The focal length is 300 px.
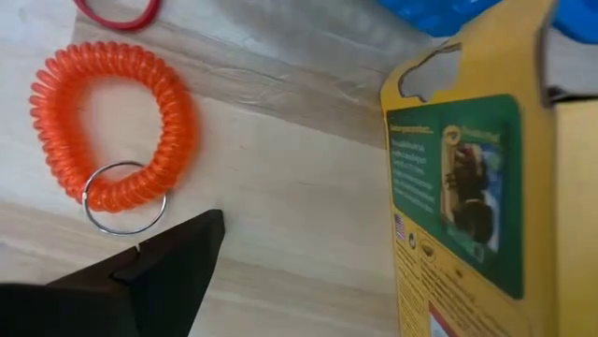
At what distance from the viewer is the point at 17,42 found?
3.83 inches

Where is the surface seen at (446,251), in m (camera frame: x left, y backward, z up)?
(-0.035, -0.073, -0.019)

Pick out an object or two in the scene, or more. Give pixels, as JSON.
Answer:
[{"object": "metal ring", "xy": [86, 201]}, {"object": "yellow-green crayon box", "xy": [476, 197]}]

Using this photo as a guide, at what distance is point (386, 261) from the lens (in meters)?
0.12

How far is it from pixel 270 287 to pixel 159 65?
0.09 meters

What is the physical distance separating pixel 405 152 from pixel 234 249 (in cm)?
6.9

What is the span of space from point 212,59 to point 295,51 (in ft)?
0.09

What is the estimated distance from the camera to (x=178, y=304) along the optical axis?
77 mm

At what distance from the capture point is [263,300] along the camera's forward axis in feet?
0.38

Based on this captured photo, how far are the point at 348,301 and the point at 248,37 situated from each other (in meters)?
0.10

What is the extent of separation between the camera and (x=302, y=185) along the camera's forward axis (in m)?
0.11

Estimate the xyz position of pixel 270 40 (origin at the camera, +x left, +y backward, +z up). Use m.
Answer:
(0.010, -0.102, 0.044)

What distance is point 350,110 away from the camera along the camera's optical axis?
0.354 ft

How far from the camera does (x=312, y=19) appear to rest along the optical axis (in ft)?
0.34

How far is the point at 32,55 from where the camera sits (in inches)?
3.86

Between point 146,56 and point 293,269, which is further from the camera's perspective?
point 293,269
